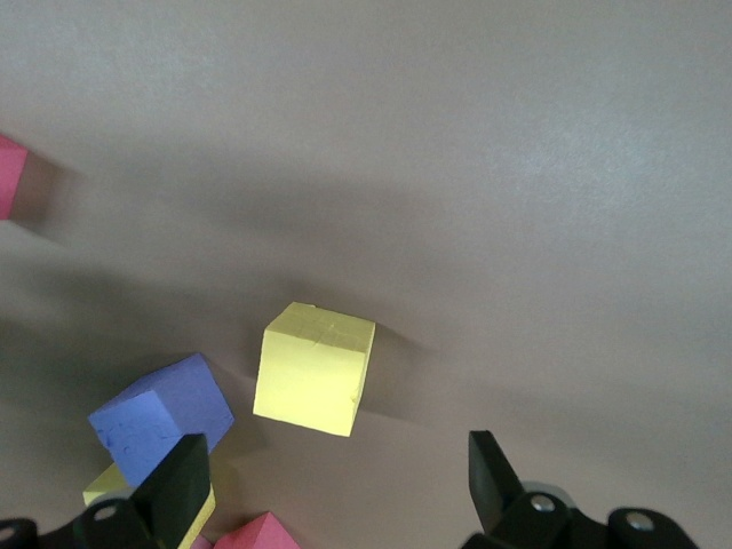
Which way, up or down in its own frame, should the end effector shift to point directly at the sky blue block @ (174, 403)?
down
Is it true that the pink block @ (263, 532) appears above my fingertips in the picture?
no
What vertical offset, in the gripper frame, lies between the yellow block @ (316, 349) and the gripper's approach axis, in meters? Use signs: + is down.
-0.005
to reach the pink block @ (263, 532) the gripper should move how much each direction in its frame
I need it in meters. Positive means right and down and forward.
(-0.071, +0.163, +0.167)
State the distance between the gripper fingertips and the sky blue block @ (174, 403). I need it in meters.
0.182
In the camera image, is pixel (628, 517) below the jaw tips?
yes
